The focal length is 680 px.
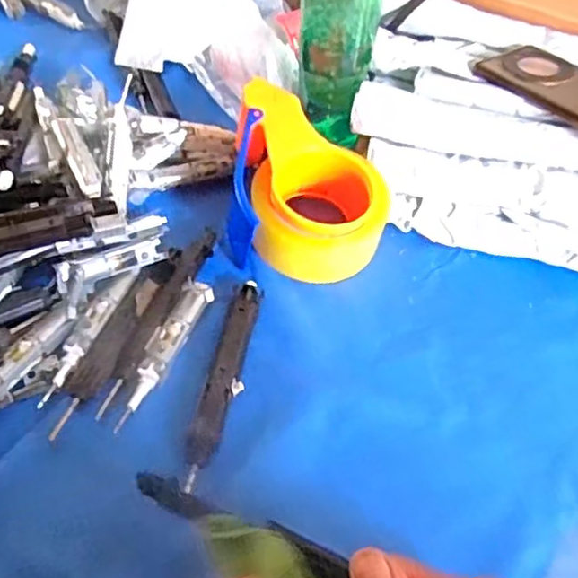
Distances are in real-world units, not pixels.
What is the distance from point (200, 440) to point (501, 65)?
0.382 m

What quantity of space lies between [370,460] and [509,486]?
0.288 feet

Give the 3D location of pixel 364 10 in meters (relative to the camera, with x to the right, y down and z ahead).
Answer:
(0.056, -0.209, 0.515)

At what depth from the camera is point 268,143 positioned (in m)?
0.519

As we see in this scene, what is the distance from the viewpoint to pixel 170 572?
391 mm

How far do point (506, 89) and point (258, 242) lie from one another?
0.748ft

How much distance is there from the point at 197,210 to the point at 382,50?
20.8cm

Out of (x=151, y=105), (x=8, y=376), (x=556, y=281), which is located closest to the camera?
(x=8, y=376)

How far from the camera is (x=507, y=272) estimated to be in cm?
53.2

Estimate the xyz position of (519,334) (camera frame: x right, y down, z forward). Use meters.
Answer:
(0.167, 0.033, 0.504)

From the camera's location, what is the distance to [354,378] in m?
0.468

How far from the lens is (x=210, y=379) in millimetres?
449

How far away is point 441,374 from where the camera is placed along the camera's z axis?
47.6cm

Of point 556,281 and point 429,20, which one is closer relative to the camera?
point 556,281

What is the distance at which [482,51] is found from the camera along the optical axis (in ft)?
1.975

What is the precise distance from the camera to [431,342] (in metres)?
0.491

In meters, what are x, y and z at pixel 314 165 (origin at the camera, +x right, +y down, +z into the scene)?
(0.019, -0.093, 0.515)

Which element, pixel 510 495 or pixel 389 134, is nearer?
pixel 510 495

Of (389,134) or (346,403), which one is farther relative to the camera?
(389,134)

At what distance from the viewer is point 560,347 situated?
0.497m

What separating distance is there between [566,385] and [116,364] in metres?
0.311

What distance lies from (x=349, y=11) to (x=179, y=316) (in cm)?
26.3

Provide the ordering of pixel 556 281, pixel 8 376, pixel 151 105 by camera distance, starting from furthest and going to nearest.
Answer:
1. pixel 151 105
2. pixel 556 281
3. pixel 8 376
